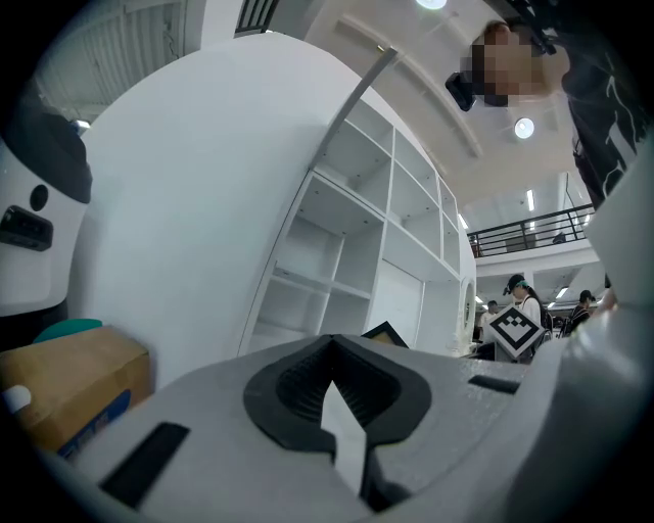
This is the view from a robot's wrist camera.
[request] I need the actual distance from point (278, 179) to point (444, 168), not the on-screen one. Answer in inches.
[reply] Around 244.6 inches
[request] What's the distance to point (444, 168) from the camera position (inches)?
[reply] Around 162.9 inches
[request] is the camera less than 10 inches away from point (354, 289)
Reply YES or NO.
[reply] NO
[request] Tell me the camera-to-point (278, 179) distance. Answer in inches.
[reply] Around 22.8 inches
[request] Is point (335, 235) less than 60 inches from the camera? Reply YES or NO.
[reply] YES
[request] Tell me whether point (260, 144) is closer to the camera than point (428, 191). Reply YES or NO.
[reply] YES
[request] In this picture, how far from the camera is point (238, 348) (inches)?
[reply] Around 9.8 inches
